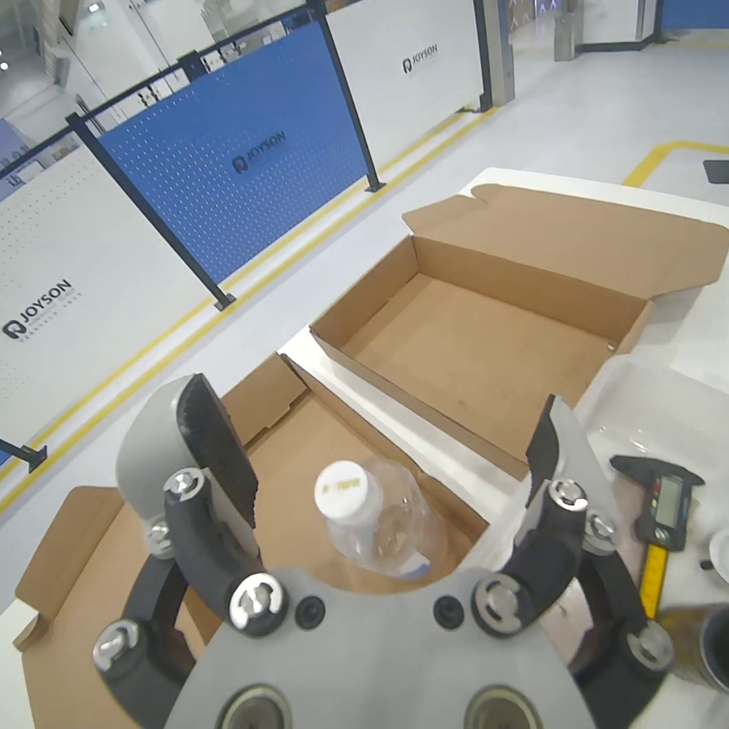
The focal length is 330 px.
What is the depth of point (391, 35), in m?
2.111
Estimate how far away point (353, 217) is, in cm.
237.6
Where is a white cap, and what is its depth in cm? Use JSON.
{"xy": [347, 492], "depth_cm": 16.4}
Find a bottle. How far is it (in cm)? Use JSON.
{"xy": [375, 509], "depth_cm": 16.6}
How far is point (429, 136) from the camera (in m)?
2.815
